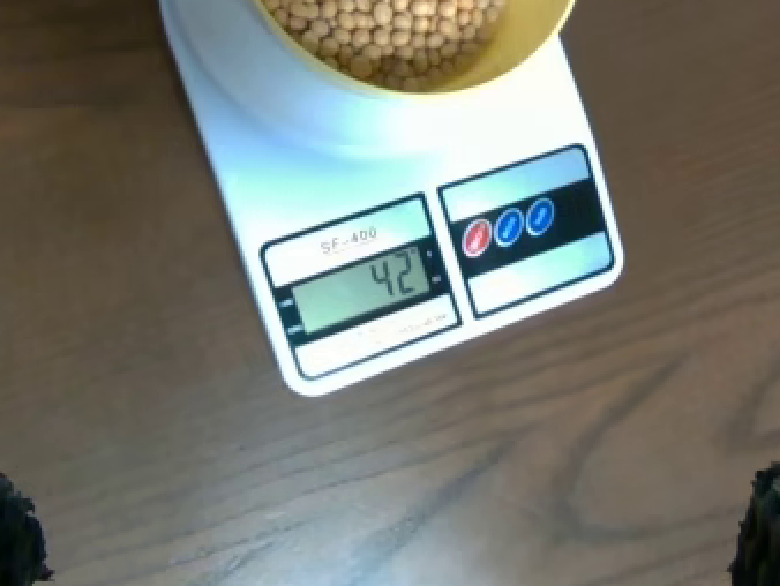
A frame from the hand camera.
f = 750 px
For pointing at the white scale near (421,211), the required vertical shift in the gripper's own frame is down.
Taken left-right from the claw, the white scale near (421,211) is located 0.01 m to the right.
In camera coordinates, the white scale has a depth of 0.29 m.
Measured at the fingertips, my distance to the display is 0.20 m.
